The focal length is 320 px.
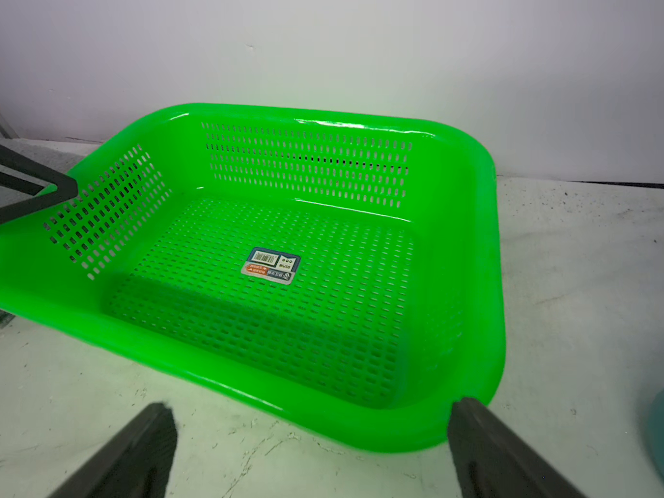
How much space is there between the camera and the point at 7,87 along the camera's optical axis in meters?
0.467

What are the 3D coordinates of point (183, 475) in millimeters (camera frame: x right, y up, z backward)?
(-103, -145, -222)

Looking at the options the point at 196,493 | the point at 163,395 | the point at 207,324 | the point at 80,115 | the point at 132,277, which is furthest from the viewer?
the point at 80,115

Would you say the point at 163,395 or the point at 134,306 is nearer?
the point at 163,395

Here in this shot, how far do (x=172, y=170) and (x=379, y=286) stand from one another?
0.954 feet

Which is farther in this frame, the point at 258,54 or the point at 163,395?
the point at 258,54

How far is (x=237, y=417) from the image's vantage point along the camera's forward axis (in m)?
0.246

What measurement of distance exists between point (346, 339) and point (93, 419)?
209 mm

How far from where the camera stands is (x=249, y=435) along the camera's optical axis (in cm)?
23.8

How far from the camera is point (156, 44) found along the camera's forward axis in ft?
1.255

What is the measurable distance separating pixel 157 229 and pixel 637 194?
21.83 inches

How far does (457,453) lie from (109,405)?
10.77 inches

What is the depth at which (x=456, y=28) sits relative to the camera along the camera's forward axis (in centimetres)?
33.0

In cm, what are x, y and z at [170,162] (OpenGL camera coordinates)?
(-20.6, 10.3, -39.5)

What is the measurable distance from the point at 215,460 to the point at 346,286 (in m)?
0.170

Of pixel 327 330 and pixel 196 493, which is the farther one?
pixel 327 330

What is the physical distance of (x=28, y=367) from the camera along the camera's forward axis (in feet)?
0.908

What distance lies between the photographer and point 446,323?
22.9 centimetres

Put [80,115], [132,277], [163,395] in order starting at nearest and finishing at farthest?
[163,395] → [132,277] → [80,115]

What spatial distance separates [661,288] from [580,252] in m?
0.061

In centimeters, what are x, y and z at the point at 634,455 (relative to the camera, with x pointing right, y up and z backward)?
(19.1, -12.1, -22.6)

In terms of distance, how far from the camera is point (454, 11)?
1.055 feet

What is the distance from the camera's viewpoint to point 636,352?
27.0cm
